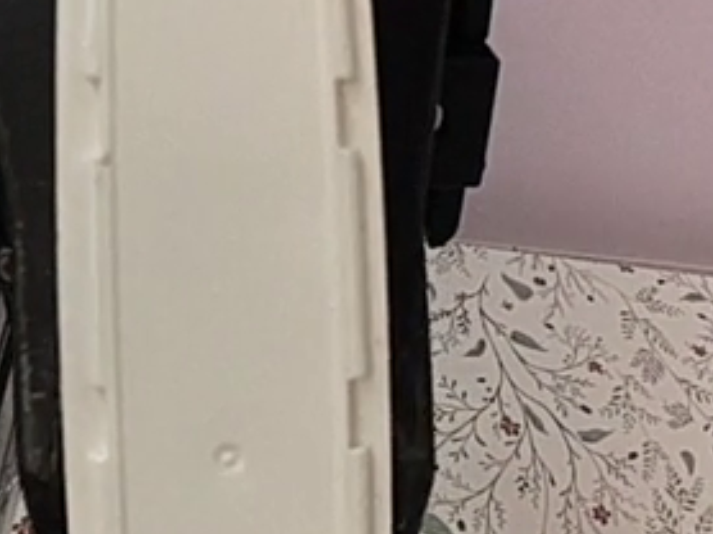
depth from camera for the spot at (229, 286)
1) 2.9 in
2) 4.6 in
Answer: 1) 2.9 in
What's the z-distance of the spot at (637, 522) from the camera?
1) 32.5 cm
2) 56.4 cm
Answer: 2) 56.4 cm
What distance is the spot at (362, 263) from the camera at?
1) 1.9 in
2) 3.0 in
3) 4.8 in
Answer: 2) 3.0 in
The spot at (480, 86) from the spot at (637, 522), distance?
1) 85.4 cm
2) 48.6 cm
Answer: 2) 48.6 cm
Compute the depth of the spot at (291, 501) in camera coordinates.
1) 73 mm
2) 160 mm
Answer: 1) 73 mm
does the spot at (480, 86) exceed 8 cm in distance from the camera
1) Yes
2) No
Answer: 1) Yes
